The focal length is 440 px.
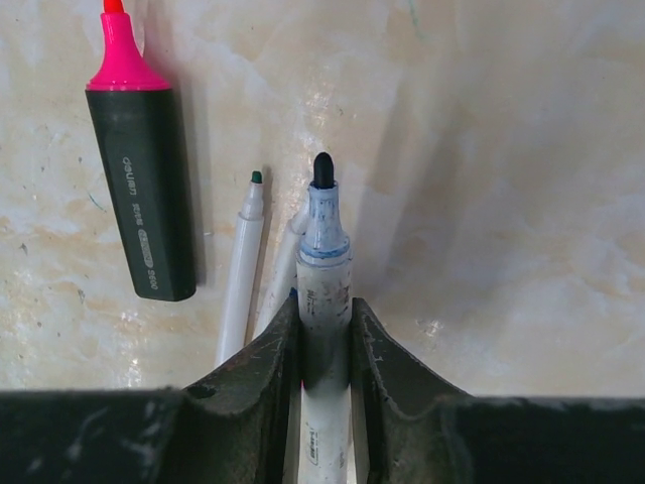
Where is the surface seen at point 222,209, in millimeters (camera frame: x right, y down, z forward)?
(-35, -12, 155)

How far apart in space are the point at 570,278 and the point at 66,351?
0.689 ft

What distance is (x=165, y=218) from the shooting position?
14.8 cm

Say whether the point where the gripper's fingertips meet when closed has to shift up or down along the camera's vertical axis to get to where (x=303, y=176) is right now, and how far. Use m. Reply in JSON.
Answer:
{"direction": "up", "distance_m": 0.043}

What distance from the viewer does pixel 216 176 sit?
0.496ft

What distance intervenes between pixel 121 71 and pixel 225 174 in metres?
0.043

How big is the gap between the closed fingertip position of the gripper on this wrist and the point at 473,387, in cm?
6.1

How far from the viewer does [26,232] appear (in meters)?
0.182

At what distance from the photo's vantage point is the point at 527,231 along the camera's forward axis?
0.131 meters

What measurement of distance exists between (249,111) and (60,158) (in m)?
0.079

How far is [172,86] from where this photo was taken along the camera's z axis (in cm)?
14.4

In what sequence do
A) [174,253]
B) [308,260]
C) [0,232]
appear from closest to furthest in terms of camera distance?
[308,260], [174,253], [0,232]

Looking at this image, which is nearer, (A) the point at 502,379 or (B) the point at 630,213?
(B) the point at 630,213

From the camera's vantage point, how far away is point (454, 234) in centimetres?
13.7

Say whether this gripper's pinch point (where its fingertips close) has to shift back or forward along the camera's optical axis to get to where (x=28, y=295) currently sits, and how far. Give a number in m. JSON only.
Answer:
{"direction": "forward", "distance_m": 0.046}

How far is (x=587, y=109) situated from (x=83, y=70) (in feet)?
0.521

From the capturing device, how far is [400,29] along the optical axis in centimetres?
12.1

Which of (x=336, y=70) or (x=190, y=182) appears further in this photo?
(x=190, y=182)

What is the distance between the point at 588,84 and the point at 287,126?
3.40 inches

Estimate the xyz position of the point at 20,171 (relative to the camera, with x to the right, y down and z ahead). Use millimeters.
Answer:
(-117, -27, 172)

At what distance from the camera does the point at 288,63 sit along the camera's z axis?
0.132 m

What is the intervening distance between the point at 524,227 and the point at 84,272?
16.9 cm

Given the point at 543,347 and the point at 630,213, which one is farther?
the point at 543,347

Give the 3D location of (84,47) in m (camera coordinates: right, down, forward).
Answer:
(-0.079, -0.064, 0.147)

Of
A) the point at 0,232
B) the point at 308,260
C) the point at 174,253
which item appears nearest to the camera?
the point at 308,260

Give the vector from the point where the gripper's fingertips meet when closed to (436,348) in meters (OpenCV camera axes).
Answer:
(0.038, 0.016, 0.004)

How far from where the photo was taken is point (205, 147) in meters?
0.149
